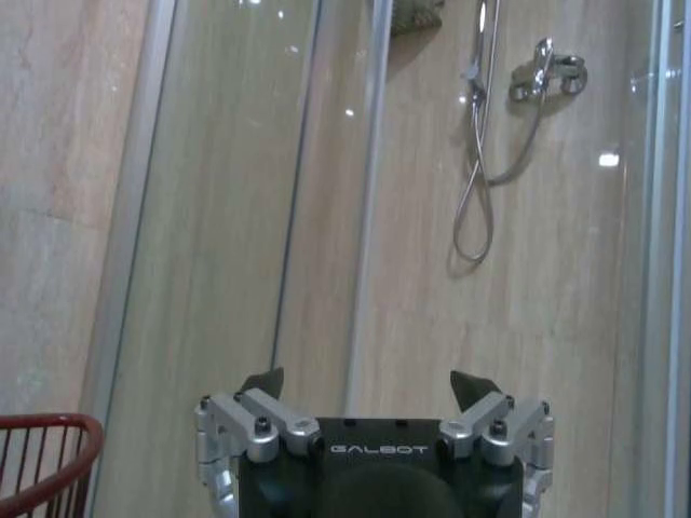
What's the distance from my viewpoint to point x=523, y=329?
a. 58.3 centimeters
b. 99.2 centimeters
b

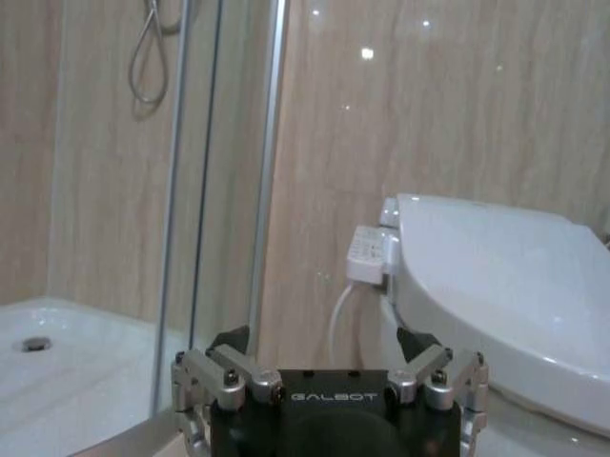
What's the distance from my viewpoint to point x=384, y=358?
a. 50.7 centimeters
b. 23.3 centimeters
a

